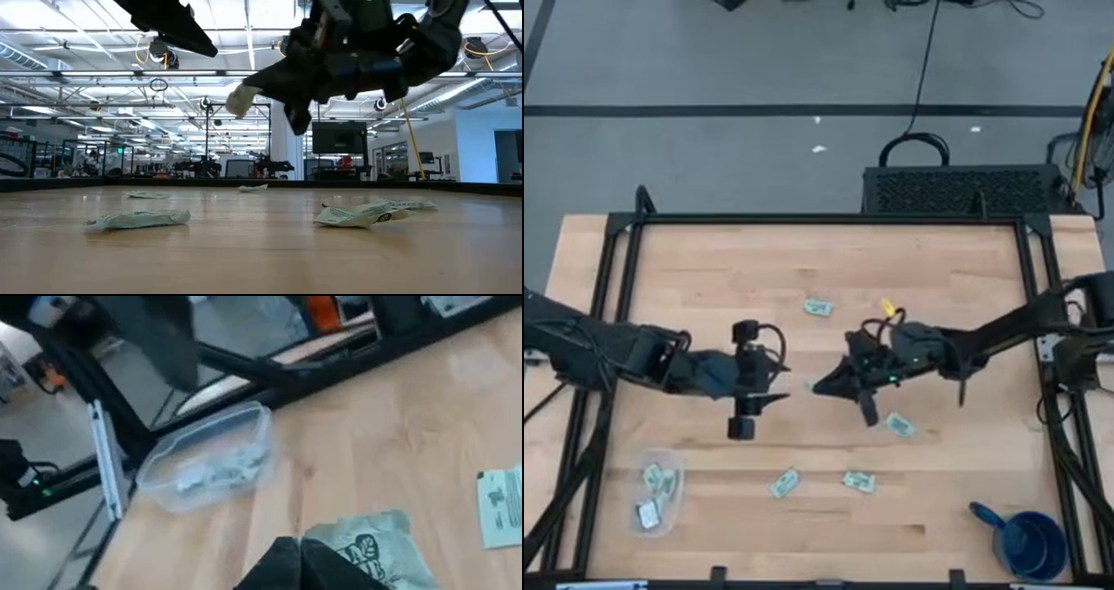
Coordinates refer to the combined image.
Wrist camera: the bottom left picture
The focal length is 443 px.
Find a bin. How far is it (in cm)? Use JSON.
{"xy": [211, 464], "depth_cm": 41.5}
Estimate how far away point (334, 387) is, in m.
0.493
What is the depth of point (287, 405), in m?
0.521
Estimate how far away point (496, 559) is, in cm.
23.4
